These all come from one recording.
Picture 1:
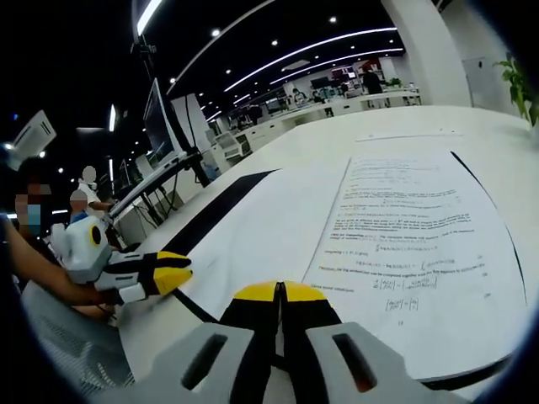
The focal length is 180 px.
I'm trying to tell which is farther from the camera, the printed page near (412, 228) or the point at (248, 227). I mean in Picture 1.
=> The point at (248, 227).
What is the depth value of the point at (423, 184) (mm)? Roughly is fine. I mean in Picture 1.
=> Approximately 146 mm.
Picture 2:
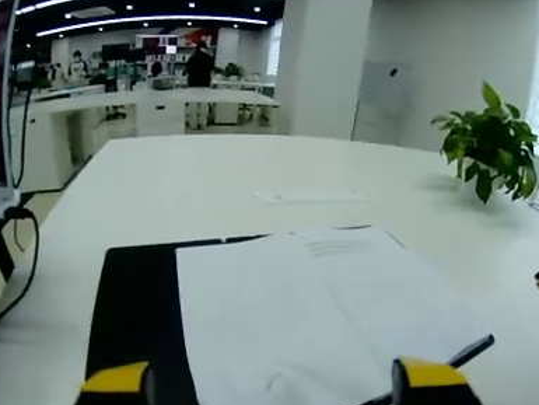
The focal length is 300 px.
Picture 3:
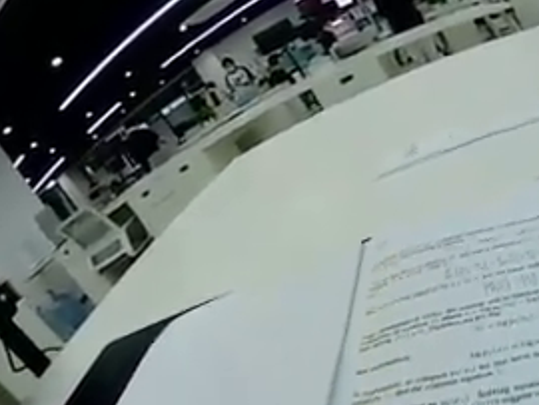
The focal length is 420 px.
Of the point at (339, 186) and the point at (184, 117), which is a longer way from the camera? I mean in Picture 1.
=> The point at (184, 117).
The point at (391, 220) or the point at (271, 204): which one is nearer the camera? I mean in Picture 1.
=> The point at (391, 220).
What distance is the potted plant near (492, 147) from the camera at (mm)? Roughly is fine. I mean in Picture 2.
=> Approximately 686 mm.
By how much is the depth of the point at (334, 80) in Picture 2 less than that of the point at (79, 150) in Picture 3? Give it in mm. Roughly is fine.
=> 2806 mm.
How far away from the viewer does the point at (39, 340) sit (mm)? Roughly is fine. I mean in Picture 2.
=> Approximately 230 mm.
